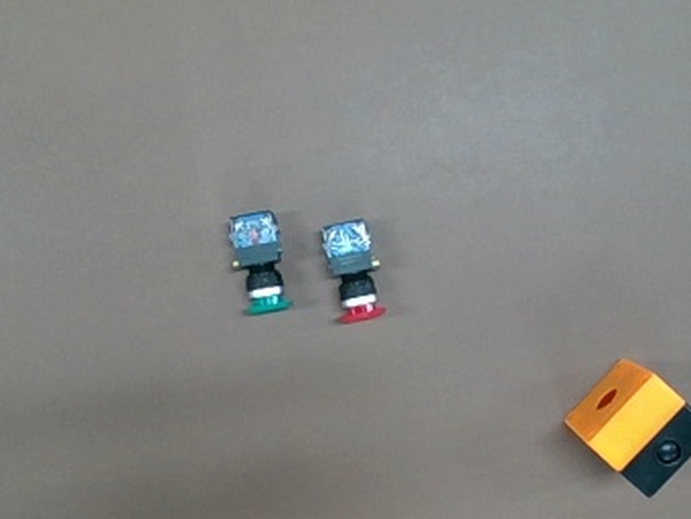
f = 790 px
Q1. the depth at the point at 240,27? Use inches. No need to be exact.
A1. About 25 inches

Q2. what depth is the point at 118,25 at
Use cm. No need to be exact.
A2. About 64 centimetres

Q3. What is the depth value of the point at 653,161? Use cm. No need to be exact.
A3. About 63 centimetres

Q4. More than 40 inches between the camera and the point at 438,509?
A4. No

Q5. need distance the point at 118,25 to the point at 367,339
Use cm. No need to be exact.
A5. About 32 centimetres

